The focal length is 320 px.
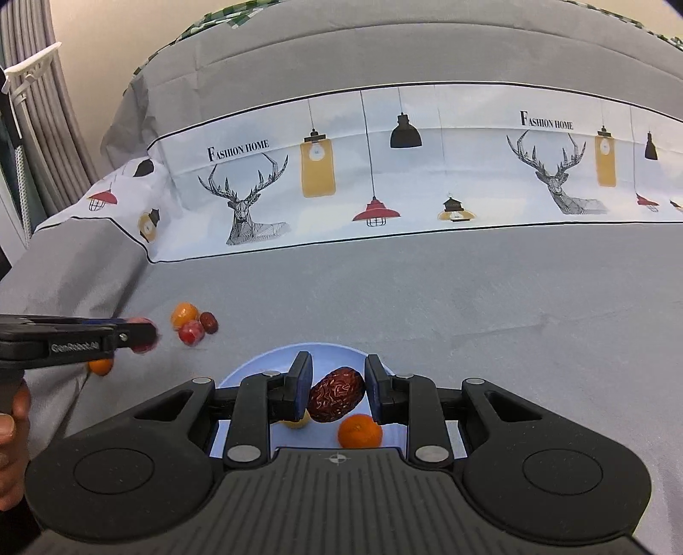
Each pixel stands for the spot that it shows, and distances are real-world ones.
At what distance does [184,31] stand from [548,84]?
0.877 m

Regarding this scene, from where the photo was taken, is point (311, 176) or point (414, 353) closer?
point (414, 353)

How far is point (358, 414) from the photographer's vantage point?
0.259m

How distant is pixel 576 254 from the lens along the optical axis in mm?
384

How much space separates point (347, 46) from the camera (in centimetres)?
46.7

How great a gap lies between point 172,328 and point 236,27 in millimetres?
588

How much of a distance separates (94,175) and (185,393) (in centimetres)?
117.6

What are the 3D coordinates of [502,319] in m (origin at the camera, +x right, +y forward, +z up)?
(0.188, 0.332, -0.037)

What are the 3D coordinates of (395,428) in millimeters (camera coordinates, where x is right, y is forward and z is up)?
(51, 258, -125)

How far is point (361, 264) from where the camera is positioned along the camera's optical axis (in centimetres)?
45.4

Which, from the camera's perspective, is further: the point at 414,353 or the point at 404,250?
the point at 404,250

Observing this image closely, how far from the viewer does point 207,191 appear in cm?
61.6

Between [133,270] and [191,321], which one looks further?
[133,270]

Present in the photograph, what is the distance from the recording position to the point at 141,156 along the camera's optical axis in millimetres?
660

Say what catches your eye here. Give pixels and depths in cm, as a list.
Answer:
- blue plate (273,360): 32.5 cm
- wrinkled date (337,395): 12.9 cm

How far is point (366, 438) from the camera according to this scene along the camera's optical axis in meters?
0.237

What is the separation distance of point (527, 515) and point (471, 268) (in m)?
0.403

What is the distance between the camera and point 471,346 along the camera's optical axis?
0.314 metres
